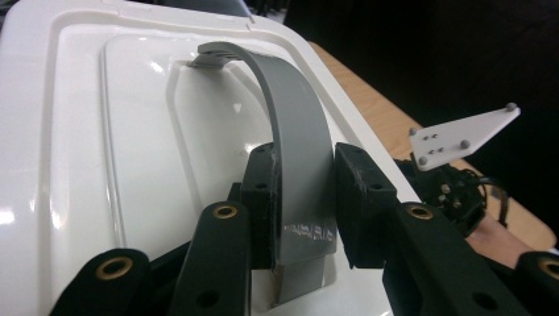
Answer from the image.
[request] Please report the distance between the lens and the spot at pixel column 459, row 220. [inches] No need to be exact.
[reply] 9 in.
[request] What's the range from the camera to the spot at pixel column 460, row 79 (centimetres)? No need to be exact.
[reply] 92 cm.
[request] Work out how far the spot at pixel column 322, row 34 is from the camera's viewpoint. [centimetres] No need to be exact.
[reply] 131 cm.
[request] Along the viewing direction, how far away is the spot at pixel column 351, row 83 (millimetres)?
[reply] 587 mm.
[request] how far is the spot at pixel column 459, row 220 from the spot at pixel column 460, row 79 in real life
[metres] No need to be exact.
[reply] 0.87 m.
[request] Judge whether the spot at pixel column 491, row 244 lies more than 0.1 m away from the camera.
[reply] Yes.
